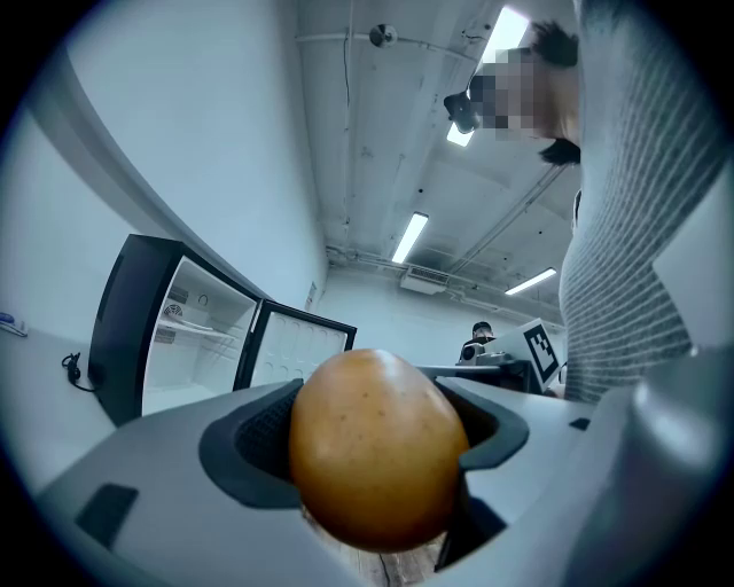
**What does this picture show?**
A gripper holds a rounded orange-brown object in a white room, with a small open fridge on the left and people nearby.

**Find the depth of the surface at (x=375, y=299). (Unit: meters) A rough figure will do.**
4.0 m

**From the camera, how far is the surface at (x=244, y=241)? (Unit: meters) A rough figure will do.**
1.2 m

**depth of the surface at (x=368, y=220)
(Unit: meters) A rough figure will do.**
2.9 m

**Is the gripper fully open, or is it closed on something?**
It is closed around a rounded object.

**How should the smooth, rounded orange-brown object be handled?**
Use a gentle, steady grip so it doesn't get crushed or slip.

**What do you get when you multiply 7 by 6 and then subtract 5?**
The result is 37.

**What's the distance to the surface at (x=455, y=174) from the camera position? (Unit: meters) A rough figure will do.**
1.9 m

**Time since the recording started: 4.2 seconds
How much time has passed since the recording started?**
4.2 seconds

